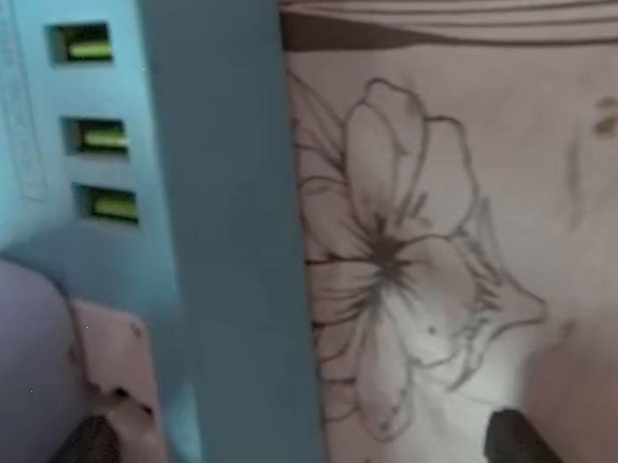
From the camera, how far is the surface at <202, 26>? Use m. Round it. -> 0.08
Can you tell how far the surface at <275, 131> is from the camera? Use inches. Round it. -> 4
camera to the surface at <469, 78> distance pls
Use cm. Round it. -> 9
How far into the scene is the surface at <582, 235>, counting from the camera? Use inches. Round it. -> 4
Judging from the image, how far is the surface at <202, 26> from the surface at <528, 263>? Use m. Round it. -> 0.06
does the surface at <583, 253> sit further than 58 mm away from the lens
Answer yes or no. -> yes
